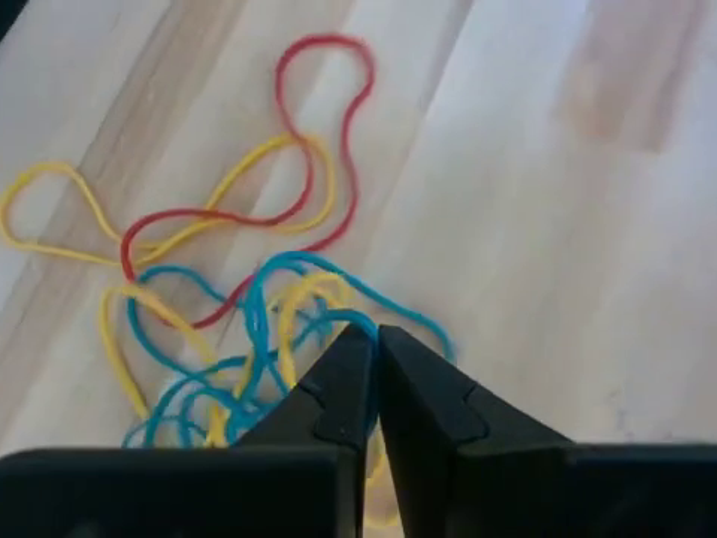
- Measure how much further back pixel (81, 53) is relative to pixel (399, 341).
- Looks like 10.4 cm.
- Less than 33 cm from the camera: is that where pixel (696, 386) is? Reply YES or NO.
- YES
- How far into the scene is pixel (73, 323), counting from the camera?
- 17.0 cm or so.
